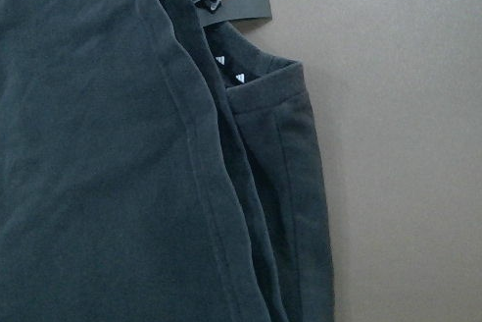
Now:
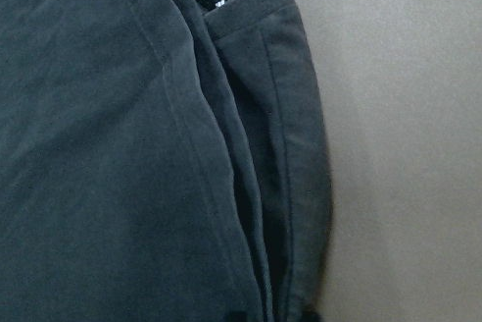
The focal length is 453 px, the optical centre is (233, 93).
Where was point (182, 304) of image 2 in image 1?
out of view
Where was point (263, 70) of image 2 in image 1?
[273, 150]
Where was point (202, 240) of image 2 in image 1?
[210, 292]
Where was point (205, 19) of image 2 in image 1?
[227, 93]
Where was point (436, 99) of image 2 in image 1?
[416, 200]
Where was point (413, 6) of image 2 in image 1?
[408, 110]
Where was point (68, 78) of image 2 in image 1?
[103, 124]
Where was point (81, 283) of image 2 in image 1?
[109, 312]
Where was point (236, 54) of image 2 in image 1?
[252, 131]
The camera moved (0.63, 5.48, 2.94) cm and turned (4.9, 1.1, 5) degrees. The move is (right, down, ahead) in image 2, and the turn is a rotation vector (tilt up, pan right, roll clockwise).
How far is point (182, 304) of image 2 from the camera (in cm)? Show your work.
Match in image 1: out of view, so can't triangulate
Depth by eye ≈ 16.5 cm
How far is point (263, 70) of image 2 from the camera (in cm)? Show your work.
Match in image 1: (273, 150)
Lens distortion: small
With the camera's turn undone = (273, 150) rotated by (-4.9, -1.1, -5) degrees = (271, 186)
Shift in y = 186 - 70 = 116 px
Pixels from centre = 186 - 93 = 93 px
Depth = (focal length × move down - pixels from centre × move ahead) / shift = (453 × 5.48 - 93 × 2.94) / 116 = (2482.44 - 273.42) / 116 = 2209.02 / 116 = 19.0 cm
